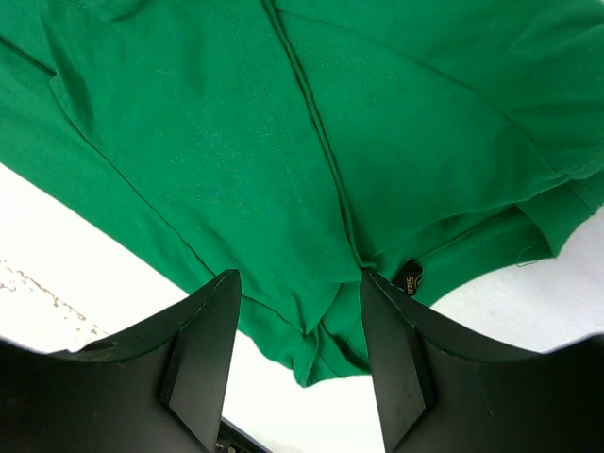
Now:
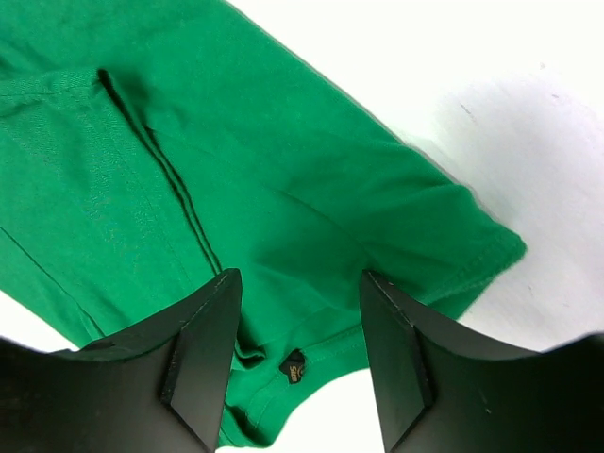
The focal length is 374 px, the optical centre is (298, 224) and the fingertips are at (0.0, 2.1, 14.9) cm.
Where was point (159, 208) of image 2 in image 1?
[279, 104]
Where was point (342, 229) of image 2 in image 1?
[486, 100]
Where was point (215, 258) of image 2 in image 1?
[333, 157]
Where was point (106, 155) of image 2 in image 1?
[227, 47]
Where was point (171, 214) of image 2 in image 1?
[292, 109]
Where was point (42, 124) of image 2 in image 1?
[163, 21]
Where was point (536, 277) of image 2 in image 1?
out of view
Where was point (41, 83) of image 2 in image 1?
out of view
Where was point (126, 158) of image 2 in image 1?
[250, 47]
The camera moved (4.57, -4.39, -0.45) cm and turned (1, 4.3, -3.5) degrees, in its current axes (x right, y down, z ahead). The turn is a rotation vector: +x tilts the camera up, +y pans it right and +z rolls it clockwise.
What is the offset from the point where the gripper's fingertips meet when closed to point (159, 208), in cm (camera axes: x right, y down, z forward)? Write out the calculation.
Match in image 1: (279, 104)
Lens distortion: small
With the camera's turn undone = (279, 104) rotated by (-1, -4.3, 3.5) degrees = (258, 109)
Parallax in x = 258 - 159 = 99 px
Pixels from centre = 258 - 298 = -40 px
Depth = (focal length · move right - pixels from centre · move ahead) / parallax = (374 · 4.57 - (-40) · (-0.45)) / 99 = (1709.18 - 18) / 99 = 1691.18 / 99 = 17.1 cm
Right of the camera = (x - centre x) · depth / focal length = (159 - 298) · 17.1 / 374 = -6.4 cm
Down from the camera = (y - centre y) · depth / focal length = (208 - 224) · 17.1 / 374 = -0.7 cm
Offset = (right, down, depth) - fingertips = (-6.4, -0.7, 17.1) - (0.0, 2.1, 14.9) = (-6.4, -2.8, 2.2) cm
If I closed now, would that point be between the fingertips? no
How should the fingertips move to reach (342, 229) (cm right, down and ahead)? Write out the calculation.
Match in image 1: (486, 100)
Lens distortion: small
With the camera's turn undone = (486, 100) rotated by (-1, -4.3, 3.5) degrees = (458, 122)
Parallax in x = 458 - 342 = 116 px
Pixels from centre = 458 - 298 = 160 px
Depth = (focal length · move right - pixels from centre · move ahead) / parallax = (374 · 4.57 - 160 · (-0.45)) / 116 = (1709.18 - (-72)) / 116 = 1781.18 / 116 = 15.4 cm
Right of the camera = (x - centre x) · depth / focal length = (342 - 298) · 15.4 / 374 = 1.8 cm
Down from the camera = (y - centre y) · depth / focal length = (229 - 224) · 15.4 / 374 = 0.2 cm
Offset = (right, down, depth) - fingertips = (1.8, 0.2, 15.4) - (0.0, 2.1, 14.9) = (1.8, -1.9, 0.5) cm
If I closed now, would that point be between the fingertips? no
